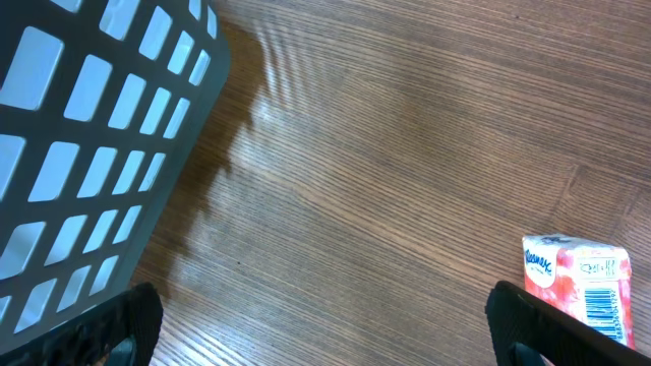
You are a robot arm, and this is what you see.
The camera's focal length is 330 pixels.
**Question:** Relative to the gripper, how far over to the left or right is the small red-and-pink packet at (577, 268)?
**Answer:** 125 mm right

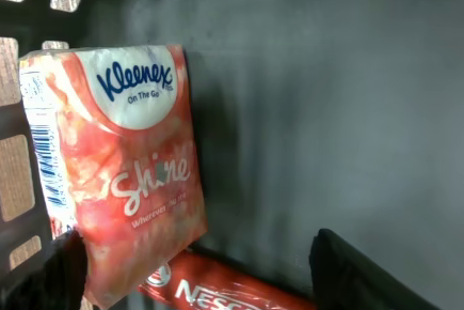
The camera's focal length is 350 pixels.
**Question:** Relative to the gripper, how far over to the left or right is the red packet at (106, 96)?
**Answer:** 26 mm left

